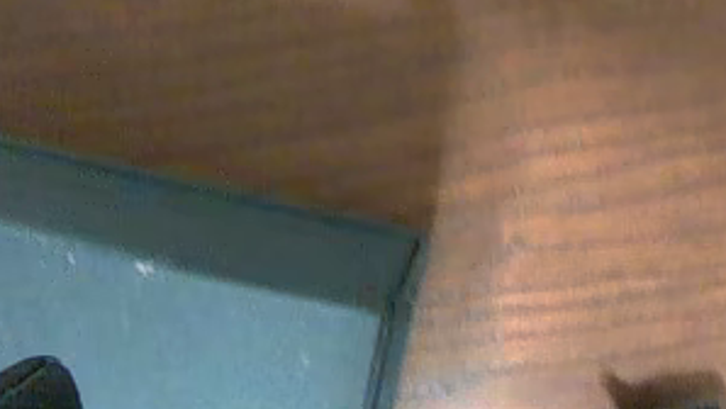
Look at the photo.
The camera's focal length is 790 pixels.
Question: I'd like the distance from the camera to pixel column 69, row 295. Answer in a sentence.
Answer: The range from the camera to pixel column 69, row 295 is 8.3 inches.

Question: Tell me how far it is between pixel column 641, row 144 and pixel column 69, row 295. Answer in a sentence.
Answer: The estimated distance from pixel column 69, row 295 to pixel column 641, row 144 is 5.9 inches.

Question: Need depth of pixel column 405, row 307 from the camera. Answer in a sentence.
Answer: The picture puts pixel column 405, row 307 at a depth of 8.0 inches.

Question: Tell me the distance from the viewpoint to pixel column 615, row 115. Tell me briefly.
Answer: The depth at pixel column 615, row 115 is 7.6 inches.

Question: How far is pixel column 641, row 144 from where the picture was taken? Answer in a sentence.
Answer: Seen from the camera, pixel column 641, row 144 lies at a depth of 7.6 inches.

